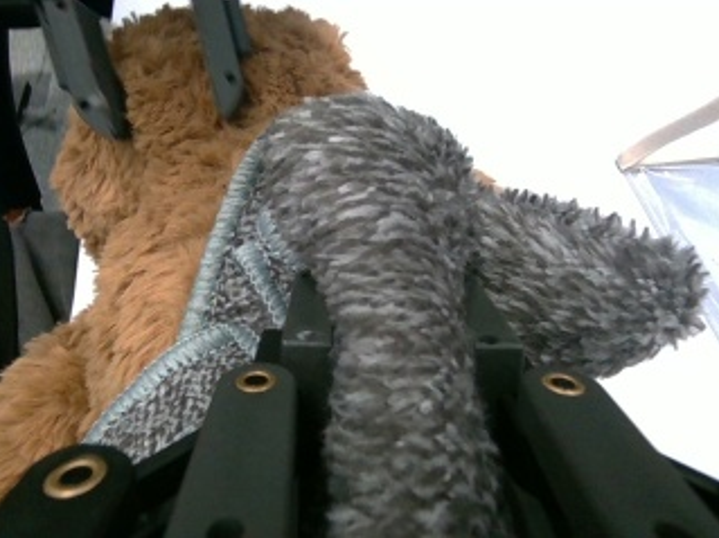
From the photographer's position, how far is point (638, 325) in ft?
0.316

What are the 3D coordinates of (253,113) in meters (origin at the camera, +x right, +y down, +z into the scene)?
(-0.037, -0.054, 0.167)

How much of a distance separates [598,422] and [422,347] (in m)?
0.024

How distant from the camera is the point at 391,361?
7.0 centimetres

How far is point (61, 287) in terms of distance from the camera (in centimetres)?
34.6

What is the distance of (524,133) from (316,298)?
27.5 cm

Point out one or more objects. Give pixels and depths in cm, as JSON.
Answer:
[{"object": "grey garment", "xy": [395, 278], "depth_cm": 7.9}, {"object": "bear", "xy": [158, 167], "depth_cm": 16.2}]

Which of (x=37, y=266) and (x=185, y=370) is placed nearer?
(x=185, y=370)

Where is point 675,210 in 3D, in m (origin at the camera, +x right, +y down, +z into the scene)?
(0.182, -0.034, 0.293)

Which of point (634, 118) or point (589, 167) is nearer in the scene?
point (589, 167)

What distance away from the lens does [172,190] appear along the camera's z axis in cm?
16.0

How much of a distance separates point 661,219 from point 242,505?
1.009ft

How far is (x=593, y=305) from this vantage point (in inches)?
3.77

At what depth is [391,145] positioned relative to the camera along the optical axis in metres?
0.094

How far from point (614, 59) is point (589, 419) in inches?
15.14

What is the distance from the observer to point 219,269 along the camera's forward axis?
110mm

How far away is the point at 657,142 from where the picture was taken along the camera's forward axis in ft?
0.932

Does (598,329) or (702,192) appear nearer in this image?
(598,329)
